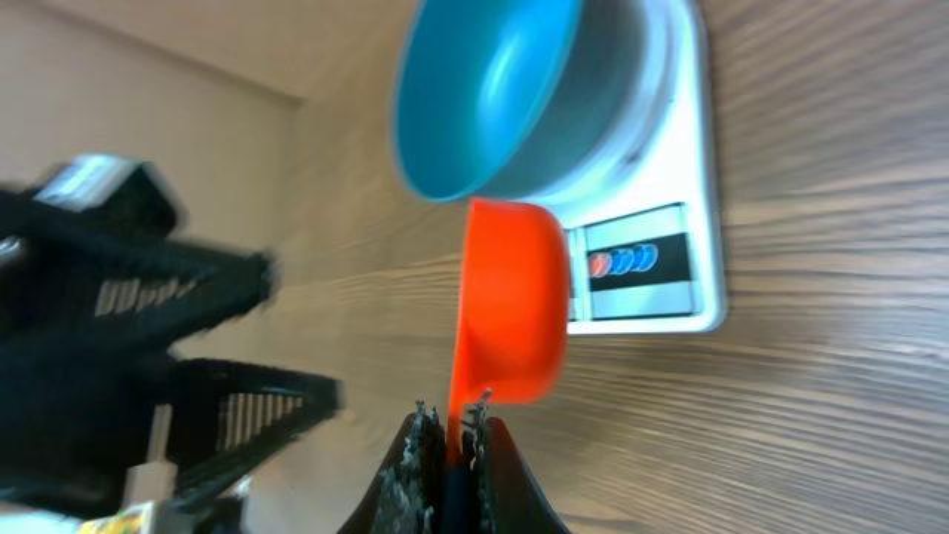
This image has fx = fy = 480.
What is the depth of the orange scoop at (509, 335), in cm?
11.3
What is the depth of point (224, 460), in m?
0.201
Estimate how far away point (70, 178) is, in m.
0.201
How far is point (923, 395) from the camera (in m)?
0.171
